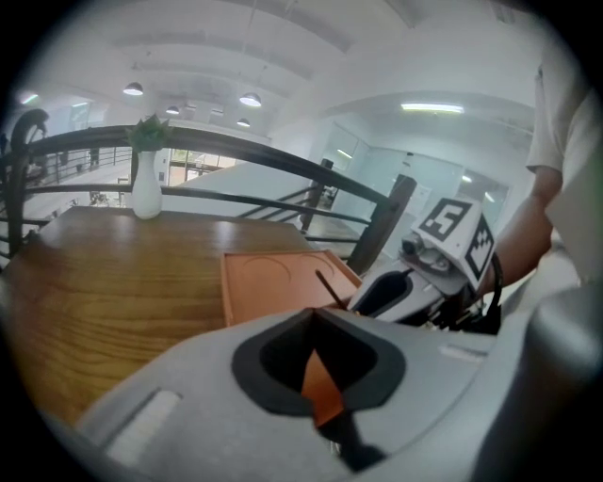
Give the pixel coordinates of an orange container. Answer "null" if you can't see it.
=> (274, 281)
